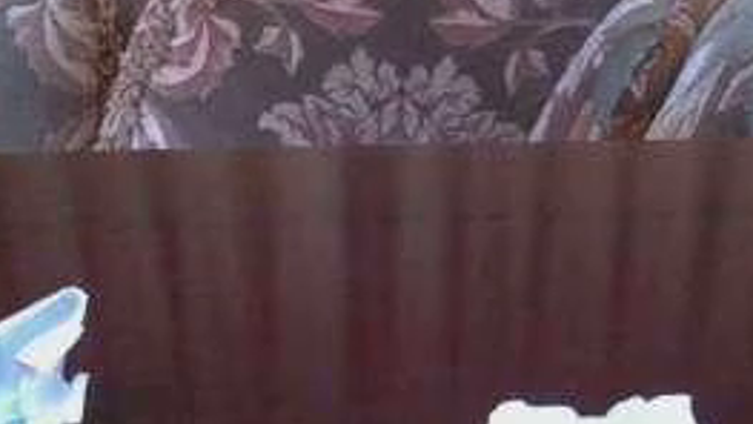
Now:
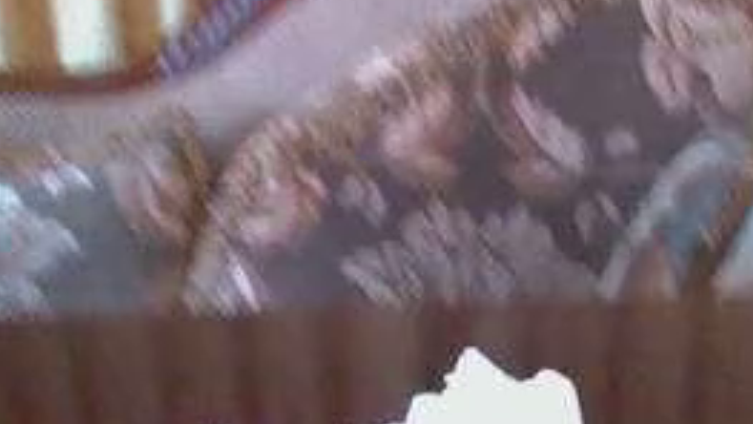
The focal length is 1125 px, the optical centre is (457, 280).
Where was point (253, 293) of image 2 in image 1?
[166, 144]
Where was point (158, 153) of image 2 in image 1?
out of view
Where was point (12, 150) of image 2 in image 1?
out of view
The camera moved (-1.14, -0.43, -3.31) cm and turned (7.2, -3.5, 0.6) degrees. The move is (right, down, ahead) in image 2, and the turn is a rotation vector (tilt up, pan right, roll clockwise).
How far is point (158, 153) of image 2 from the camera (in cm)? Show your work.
Same point in image 1: out of view, so can't triangulate
Depth by eye: about 146.1 cm
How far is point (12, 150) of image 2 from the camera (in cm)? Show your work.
Same point in image 1: out of view, so can't triangulate
Depth by eye: about 151.2 cm
